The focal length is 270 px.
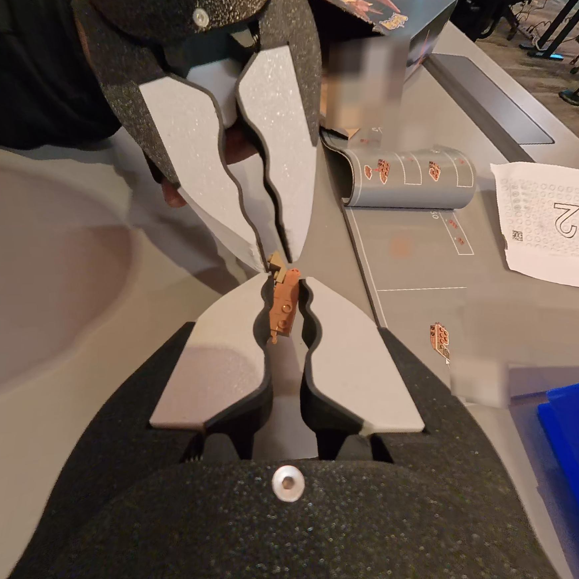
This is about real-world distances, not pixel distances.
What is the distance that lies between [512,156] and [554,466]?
0.380 meters

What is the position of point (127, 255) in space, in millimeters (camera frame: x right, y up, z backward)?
(-121, 24, -199)

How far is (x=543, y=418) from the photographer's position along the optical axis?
0.188 m

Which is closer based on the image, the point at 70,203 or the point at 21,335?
the point at 21,335

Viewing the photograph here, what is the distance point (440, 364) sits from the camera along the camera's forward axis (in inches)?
7.82

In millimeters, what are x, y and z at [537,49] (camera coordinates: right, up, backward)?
(2998, 2892, -3371)

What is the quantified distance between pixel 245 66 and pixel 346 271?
0.494 feet

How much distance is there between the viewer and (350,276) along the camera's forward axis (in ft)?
0.746

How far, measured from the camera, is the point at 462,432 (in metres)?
0.062

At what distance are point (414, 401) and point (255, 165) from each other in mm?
264

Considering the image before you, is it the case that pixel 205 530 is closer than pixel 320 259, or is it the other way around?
pixel 205 530

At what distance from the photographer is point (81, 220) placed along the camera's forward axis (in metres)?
0.207

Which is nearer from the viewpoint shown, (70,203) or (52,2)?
(52,2)

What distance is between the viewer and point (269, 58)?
0.118 meters

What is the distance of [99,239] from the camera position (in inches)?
7.95

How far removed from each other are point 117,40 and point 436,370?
252 mm

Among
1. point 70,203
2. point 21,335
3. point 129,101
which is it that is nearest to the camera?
point 129,101

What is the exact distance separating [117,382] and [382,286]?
0.201m

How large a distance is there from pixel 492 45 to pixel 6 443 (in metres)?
5.043

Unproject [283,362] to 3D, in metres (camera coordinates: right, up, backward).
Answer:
(-0.004, -0.051, -0.181)

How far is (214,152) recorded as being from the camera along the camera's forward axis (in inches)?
4.74

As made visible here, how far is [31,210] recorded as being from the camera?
0.204 metres

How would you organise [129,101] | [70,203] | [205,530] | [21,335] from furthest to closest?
[70,203]
[21,335]
[129,101]
[205,530]
